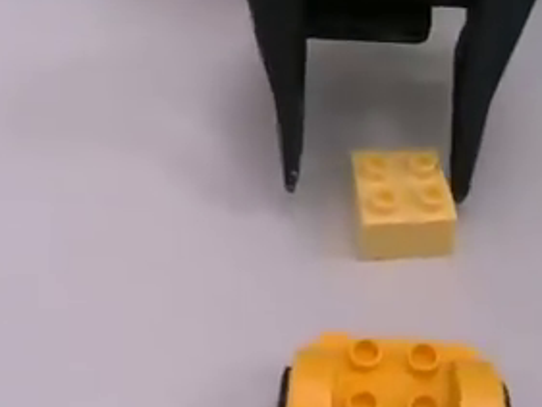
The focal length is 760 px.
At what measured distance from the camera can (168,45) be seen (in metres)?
0.36

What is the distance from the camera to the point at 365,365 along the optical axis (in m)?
0.21

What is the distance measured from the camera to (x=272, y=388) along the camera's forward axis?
0.760 feet

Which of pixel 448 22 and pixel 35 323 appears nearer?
pixel 35 323

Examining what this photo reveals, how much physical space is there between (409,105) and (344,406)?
0.526 feet

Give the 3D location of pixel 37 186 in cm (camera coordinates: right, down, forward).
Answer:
(-9.1, -0.7, 29.7)

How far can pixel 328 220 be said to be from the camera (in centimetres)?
27.8

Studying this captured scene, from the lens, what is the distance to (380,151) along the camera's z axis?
277 millimetres

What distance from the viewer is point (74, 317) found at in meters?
0.25

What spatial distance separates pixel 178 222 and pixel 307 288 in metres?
0.06

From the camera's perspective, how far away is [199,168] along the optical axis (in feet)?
0.98

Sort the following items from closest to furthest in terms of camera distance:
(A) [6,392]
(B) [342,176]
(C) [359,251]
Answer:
(A) [6,392] < (C) [359,251] < (B) [342,176]

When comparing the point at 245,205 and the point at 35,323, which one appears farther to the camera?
the point at 245,205

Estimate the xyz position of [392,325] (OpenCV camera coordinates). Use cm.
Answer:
(4.0, 4.0, 24.6)

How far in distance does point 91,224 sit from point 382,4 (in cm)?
13.4

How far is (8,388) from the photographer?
236 mm

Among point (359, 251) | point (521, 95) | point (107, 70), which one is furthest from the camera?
point (107, 70)

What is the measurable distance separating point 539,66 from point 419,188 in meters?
0.12

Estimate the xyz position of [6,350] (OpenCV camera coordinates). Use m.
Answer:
(-0.085, 0.047, 0.246)

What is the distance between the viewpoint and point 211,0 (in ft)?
1.26

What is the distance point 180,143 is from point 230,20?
92mm

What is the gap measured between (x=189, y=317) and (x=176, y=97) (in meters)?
0.12

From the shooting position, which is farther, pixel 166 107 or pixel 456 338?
pixel 166 107
